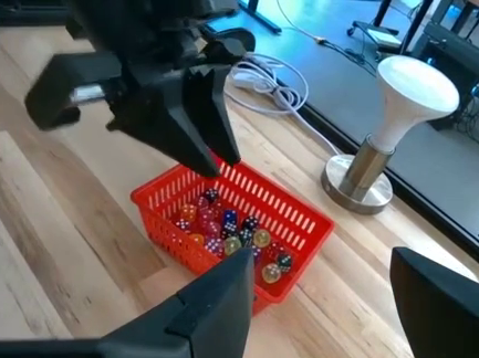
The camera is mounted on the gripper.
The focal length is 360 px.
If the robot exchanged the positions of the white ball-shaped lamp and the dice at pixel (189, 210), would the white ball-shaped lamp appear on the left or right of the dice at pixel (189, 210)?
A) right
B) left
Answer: B
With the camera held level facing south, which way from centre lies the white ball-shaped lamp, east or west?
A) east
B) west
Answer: B
